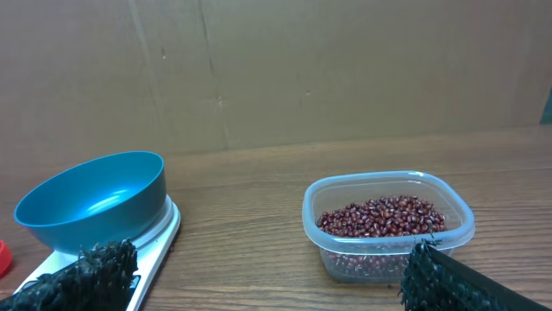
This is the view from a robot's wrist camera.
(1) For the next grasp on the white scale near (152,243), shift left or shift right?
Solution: left
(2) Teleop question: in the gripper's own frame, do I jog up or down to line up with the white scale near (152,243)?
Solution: down
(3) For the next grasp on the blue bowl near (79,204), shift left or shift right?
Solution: left
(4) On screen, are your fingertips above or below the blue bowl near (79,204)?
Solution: below
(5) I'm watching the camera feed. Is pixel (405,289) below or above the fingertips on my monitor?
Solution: below
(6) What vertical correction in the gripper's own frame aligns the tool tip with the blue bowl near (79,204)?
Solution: 15.9 centimeters down
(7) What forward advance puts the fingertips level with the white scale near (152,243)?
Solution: roughly 20.1 centimeters
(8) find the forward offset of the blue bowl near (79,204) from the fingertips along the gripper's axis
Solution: roughly 25.8 centimeters
